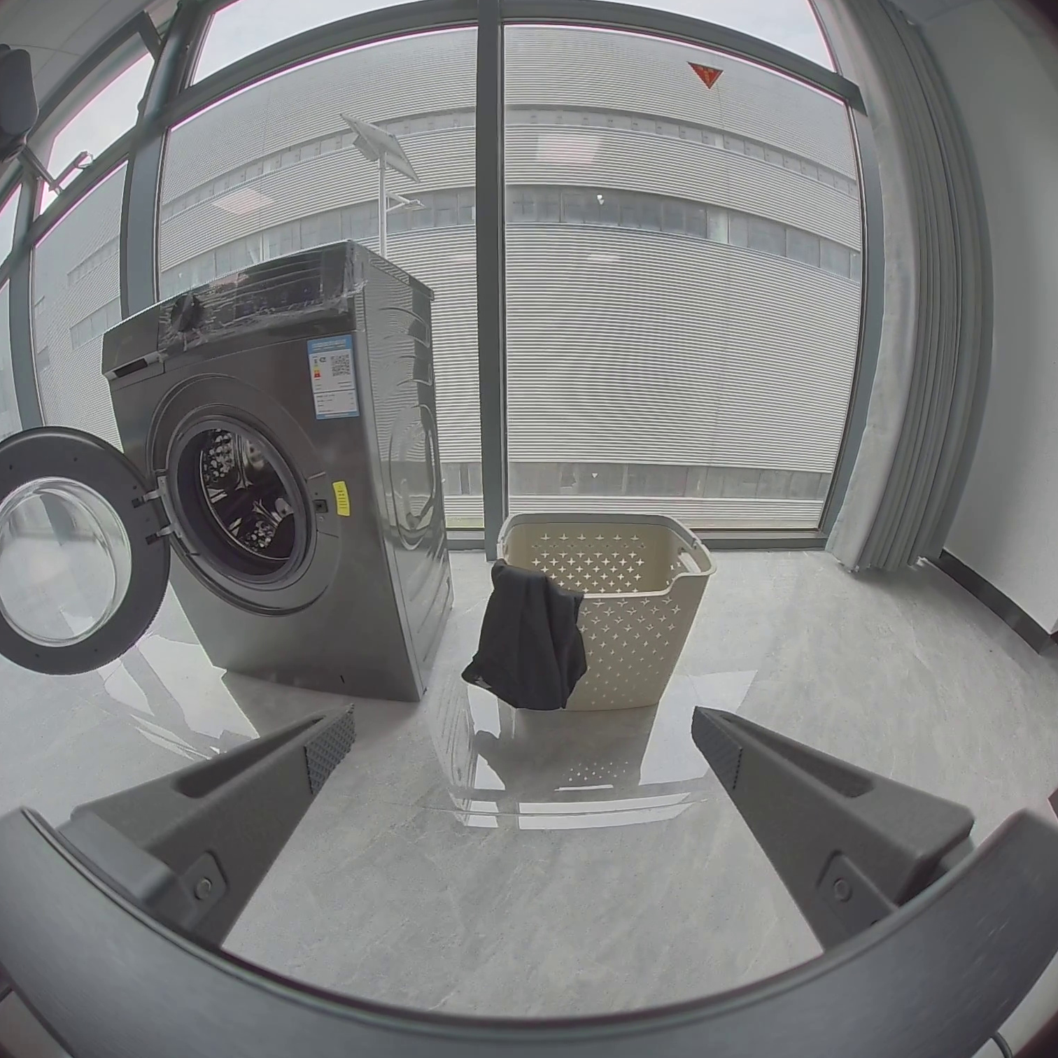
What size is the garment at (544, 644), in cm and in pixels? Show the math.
Physical size ≈ 18.7 cm
Edge pixels: (481, 626), (586, 656)
Size in the image = √((586 − 481)² + (656 − 626)²) = 109 px
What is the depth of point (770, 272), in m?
0.944
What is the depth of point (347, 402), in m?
0.450
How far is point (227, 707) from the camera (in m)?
0.659
